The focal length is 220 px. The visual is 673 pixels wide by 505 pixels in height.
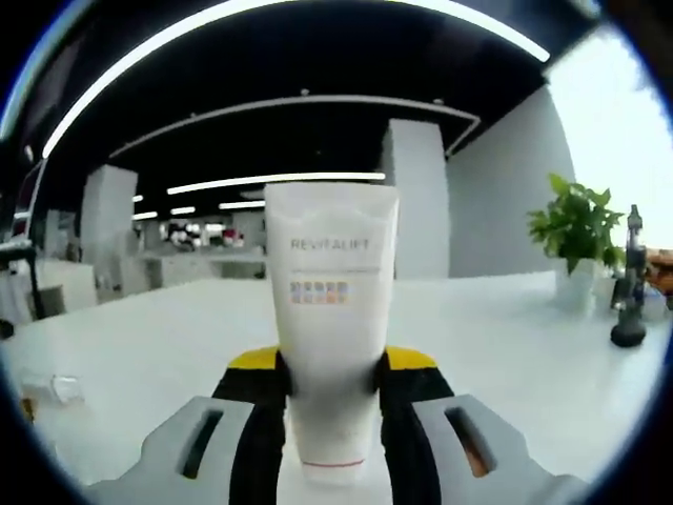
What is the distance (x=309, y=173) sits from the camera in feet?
15.078

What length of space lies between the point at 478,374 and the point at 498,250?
2.823m

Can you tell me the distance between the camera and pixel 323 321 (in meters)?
0.083

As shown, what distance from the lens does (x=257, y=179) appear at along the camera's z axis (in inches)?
181.69

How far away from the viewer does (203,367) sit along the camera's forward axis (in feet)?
0.756

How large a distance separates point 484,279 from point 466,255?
8.818 ft

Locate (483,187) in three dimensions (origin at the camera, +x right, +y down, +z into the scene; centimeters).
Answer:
(211.1, -90.6, 257.6)

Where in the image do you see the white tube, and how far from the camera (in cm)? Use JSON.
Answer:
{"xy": [329, 305], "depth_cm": 8.3}

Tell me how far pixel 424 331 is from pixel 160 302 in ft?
2.233

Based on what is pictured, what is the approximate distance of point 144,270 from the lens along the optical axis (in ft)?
8.425

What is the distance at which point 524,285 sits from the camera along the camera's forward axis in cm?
64.5

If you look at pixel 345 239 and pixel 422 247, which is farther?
pixel 422 247

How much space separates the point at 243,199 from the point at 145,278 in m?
2.882

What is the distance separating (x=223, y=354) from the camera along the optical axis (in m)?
0.279

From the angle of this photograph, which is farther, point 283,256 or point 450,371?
point 450,371

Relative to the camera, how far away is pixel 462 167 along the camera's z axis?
10.258ft

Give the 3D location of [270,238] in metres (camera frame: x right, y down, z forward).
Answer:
(-0.024, -0.005, 0.081)

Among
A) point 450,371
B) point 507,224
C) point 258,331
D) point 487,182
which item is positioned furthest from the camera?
point 487,182
